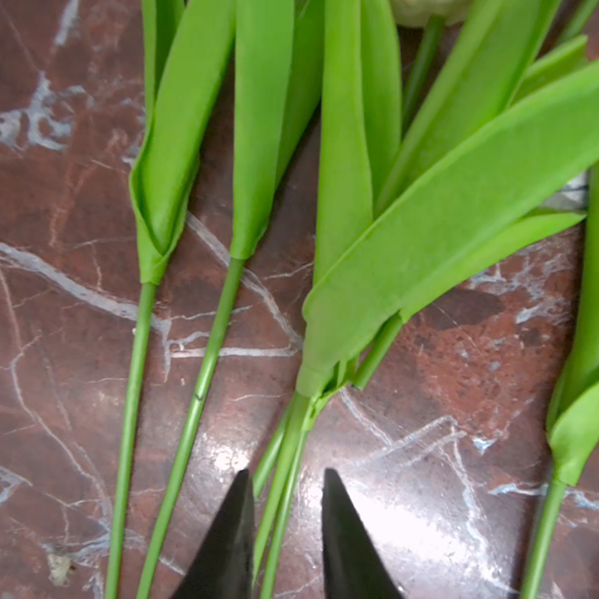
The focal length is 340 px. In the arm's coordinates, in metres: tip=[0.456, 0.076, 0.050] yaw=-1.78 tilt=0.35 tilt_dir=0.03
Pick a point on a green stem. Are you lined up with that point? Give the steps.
Green stem: pixel (141, 333)
Going straight down, the gripper lands at: (290, 446)
Gap right in the picture ≈ -0.056 m
Gap up in the picture ≈ 0.034 m
Picture right, in the arm's axes = (cos(yaw), sin(yaw)) = (cos(-1.78), sin(-1.78)) = (-0.208, -0.978)
Picture up, in the arm's axes = (-sin(yaw), cos(yaw)) = (0.978, -0.208)
Move = gap right × picture right + gap up × picture up = -0.056 × (-0.208, -0.978) + 0.034 × (0.978, -0.208) = (0.045, 0.048) m
Goal = tip + move = (0.456, 0.076) + (0.045, 0.048) = (0.501, 0.124) m
Length of the move = √(0.045² + 0.048²) = 0.066 m
Lined up (within 0.02 m)? 0.066 ≥ 0.02, so no
